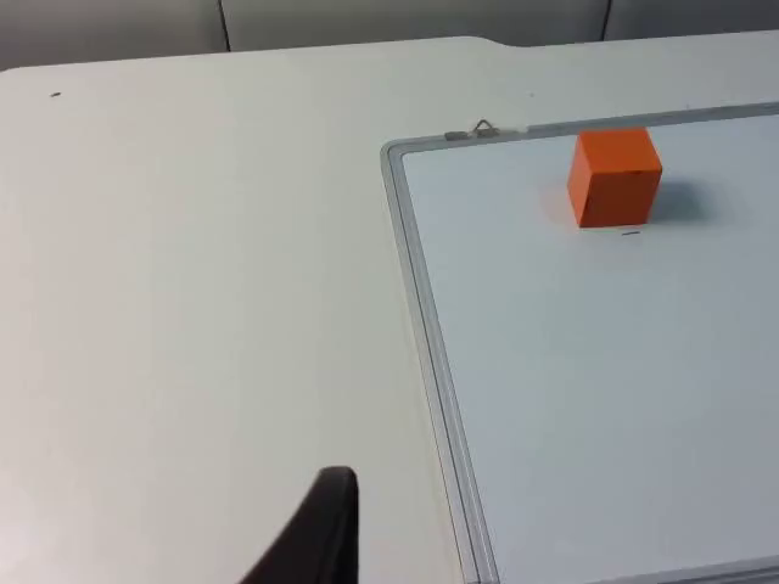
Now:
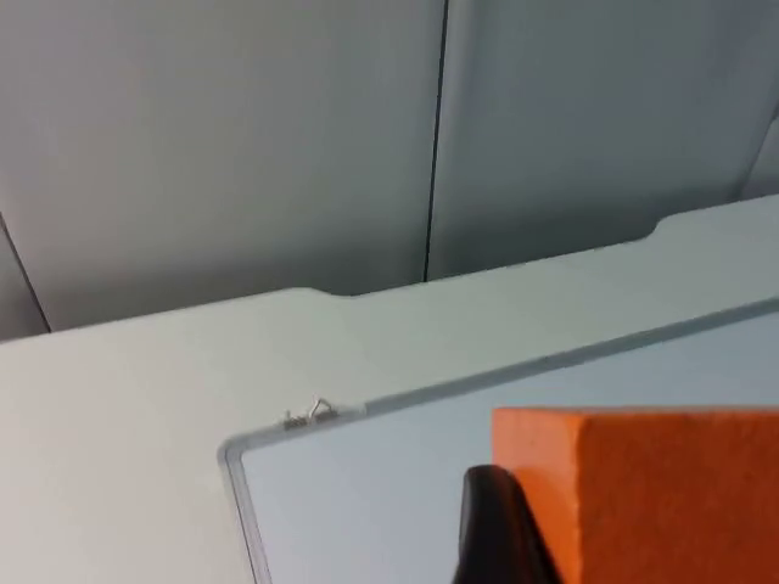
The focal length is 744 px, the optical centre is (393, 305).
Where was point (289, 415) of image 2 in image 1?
[450, 130]
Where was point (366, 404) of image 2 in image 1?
[529, 128]
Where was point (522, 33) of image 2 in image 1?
out of view
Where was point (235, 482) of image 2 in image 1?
[395, 173]
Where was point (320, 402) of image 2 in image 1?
[482, 122]
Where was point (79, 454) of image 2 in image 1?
[257, 139]
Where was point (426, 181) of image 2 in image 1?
out of view
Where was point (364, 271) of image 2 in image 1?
[535, 40]
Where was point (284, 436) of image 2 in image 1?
[444, 145]
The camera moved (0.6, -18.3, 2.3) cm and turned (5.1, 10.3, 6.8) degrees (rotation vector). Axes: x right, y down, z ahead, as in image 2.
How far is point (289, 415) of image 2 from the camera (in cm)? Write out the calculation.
Same point in image 1: (450, 130)
Lens distortion: small
Without the rotation = (450, 130) rotated by (-5.1, -10.3, -6.8) degrees = (299, 200)
Shift in y = 200 - 415 = -215 px
Pixels from centre = 200 - 305 = -105 px
Depth = (focal length * move down - pixels from centre * move ahead) / shift = (744 * (-18.3) - (-105) * 2.3) / (-215) = (-13615.2 - (-241.5)) / (-215) = -13373.7 / (-215) = 62.2 cm
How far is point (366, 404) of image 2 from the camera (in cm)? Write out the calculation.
Same point in image 1: (529, 128)
Lens distortion: small
Without the rotation = (529, 128) rotated by (-5.1, -10.3, -6.8) degrees = (376, 192)
Shift in y = 192 - 404 = -212 px
Pixels from centre = 192 - 305 = -113 px
Depth = (focal length * move down - pixels from centre * move ahead) / shift = (744 * (-18.3) - (-113) * 2.3) / (-212) = (-13615.2 - (-259.9)) / (-212) = -13355.3 / (-212) = 63.0 cm
